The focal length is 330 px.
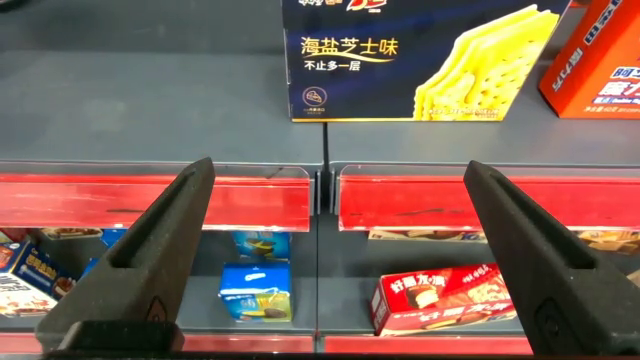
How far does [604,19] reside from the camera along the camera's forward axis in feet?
0.667

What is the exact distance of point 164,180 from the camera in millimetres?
217

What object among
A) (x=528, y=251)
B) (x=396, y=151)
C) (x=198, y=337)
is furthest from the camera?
(x=198, y=337)

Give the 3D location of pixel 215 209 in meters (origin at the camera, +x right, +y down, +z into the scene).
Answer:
(-0.070, 0.020, 0.223)

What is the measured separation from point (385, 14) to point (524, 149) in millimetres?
132

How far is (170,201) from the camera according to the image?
0.095 meters

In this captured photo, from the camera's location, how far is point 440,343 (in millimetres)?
521

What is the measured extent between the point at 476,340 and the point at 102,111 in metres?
0.589

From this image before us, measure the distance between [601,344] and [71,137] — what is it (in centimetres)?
29.9

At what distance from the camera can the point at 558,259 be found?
0.081m

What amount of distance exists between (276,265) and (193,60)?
0.293m

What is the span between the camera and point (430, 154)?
0.218 metres

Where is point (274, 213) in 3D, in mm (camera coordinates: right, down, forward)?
(-30, 23, 226)

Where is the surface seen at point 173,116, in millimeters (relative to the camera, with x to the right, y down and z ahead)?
(-112, -49, 251)

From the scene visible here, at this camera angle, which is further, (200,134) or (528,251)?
(200,134)

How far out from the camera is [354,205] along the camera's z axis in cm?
21.9

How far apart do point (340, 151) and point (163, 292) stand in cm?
15.7

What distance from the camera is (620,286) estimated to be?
73 mm

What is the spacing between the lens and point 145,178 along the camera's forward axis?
21.9 centimetres

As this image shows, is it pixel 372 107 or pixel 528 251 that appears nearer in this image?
pixel 528 251

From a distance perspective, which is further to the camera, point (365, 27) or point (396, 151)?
point (396, 151)

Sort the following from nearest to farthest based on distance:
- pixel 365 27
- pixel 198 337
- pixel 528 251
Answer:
pixel 528 251 → pixel 365 27 → pixel 198 337

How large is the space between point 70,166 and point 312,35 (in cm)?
18.3
